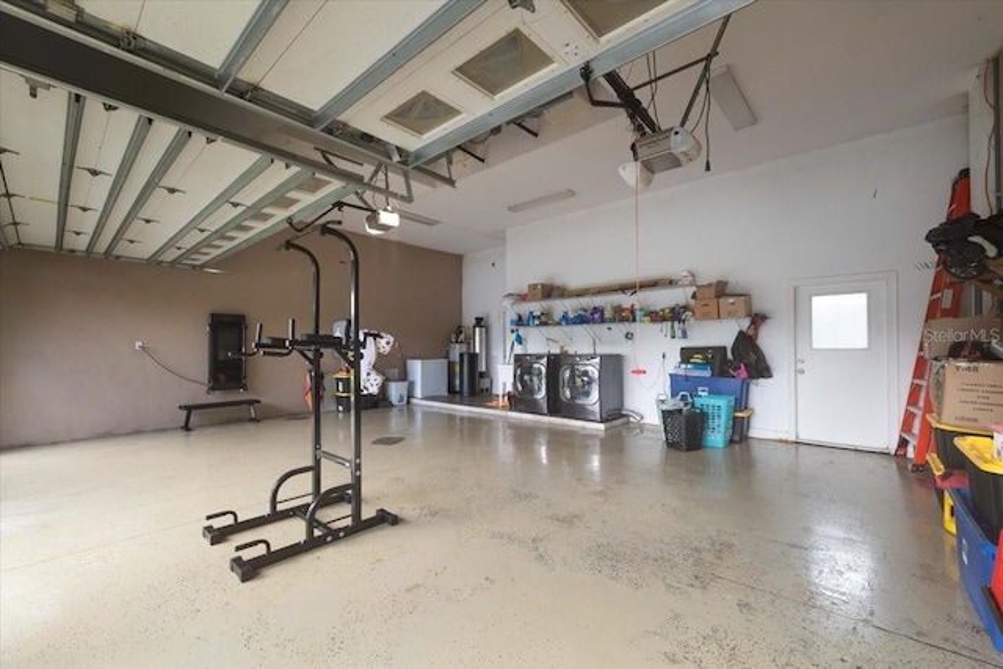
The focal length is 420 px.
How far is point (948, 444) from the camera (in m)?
2.723
